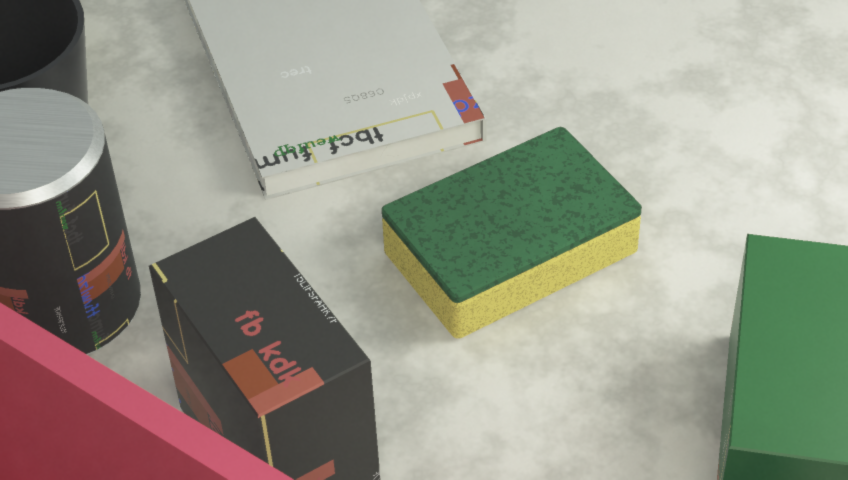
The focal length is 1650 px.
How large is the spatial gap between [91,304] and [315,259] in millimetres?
116

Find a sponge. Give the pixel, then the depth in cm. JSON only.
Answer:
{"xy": [510, 230], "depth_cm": 76.7}

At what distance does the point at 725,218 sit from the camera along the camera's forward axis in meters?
0.81

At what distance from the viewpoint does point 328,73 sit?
86.9 centimetres

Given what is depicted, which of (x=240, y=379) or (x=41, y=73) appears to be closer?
(x=240, y=379)

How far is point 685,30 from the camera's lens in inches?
35.83

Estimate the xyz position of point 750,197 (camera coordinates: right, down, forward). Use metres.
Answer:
(0.163, -0.021, 0.821)

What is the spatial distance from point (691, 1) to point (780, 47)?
60 mm

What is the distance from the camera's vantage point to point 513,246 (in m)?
0.76

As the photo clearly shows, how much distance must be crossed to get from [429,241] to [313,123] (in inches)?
4.57

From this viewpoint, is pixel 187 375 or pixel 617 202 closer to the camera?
pixel 187 375

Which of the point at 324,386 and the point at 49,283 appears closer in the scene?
the point at 324,386

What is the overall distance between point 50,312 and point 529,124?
0.895ft

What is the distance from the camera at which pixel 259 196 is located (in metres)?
0.83

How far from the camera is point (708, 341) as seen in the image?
759 mm

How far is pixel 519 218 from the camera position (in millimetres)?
772

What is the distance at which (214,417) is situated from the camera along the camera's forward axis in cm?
68.5

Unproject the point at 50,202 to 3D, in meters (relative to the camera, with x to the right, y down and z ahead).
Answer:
(-0.156, -0.016, 0.687)
